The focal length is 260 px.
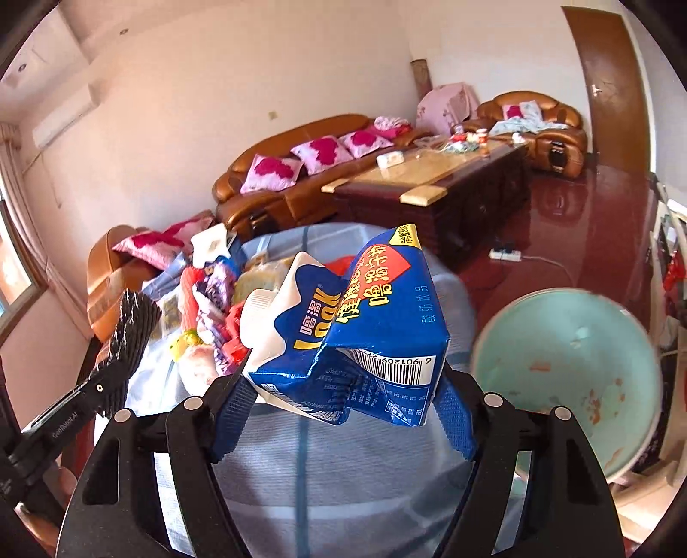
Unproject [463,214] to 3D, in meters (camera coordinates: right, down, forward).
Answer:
(0.565, -0.309, 1.102)

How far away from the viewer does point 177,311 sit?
0.438 metres

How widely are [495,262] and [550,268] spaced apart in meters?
0.304

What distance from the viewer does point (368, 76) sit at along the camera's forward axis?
9.230 feet

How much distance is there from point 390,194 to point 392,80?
322.7cm

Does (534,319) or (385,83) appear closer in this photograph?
(534,319)

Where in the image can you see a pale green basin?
(571, 378)

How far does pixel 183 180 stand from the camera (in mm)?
2213

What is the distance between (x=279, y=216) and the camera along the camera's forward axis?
1944mm

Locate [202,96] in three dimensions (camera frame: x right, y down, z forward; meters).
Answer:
(-1.442, -1.940, 1.982)

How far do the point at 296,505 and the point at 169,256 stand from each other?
1627mm

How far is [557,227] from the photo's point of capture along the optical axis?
121.1cm

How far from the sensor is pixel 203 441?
0.058m

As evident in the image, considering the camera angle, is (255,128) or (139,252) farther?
(255,128)

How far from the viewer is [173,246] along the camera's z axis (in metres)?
1.472

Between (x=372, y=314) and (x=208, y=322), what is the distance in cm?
23.1

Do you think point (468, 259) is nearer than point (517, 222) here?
Yes

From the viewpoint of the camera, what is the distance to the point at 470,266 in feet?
3.953
